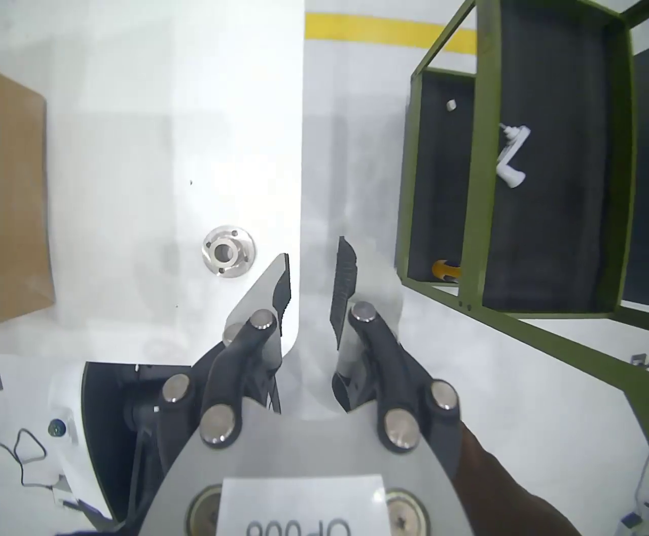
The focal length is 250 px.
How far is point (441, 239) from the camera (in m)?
0.786
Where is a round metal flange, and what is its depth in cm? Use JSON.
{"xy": [228, 248], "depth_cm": 25.4}
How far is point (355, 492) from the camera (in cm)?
4.6
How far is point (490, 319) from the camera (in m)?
0.398
